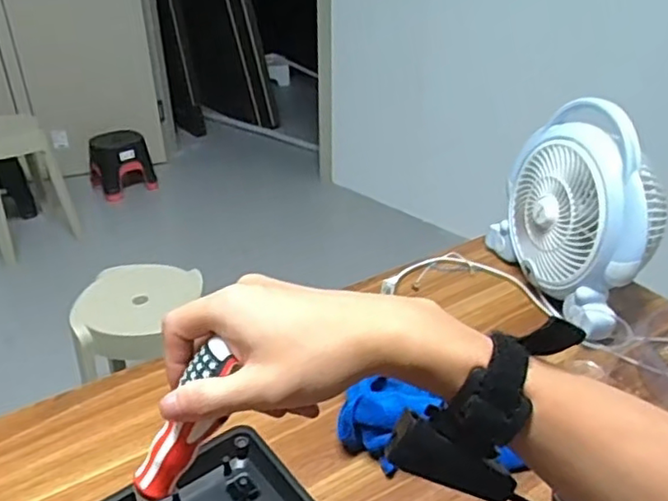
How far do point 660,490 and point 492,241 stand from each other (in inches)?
26.53

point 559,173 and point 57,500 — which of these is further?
point 559,173

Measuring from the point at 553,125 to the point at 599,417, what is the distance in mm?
619

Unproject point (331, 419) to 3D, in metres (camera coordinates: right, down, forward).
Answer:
(-0.002, 0.177, 0.652)

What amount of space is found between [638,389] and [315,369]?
0.536 metres

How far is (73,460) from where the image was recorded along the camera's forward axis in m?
0.623

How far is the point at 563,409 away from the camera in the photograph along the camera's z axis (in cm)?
31.0

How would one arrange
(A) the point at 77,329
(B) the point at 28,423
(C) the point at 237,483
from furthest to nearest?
1. (A) the point at 77,329
2. (B) the point at 28,423
3. (C) the point at 237,483

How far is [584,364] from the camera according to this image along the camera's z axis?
2.410 ft

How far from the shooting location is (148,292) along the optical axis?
4.473ft

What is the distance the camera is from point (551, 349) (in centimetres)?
32.8

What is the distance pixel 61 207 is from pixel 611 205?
2160mm

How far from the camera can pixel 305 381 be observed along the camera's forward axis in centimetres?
32.4

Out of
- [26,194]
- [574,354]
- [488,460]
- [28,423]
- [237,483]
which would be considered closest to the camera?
[488,460]

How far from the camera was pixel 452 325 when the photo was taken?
336mm

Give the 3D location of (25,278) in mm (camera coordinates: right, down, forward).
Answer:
(-1116, 100, 2280)

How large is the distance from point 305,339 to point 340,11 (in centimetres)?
246.1

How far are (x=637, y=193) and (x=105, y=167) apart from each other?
8.184 ft

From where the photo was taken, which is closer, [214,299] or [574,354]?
[214,299]

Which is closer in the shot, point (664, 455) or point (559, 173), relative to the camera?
point (664, 455)

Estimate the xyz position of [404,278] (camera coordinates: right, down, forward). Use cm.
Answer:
(10.1, 4.1, 88.4)

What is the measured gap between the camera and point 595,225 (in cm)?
76.0

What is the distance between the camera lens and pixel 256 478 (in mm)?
562
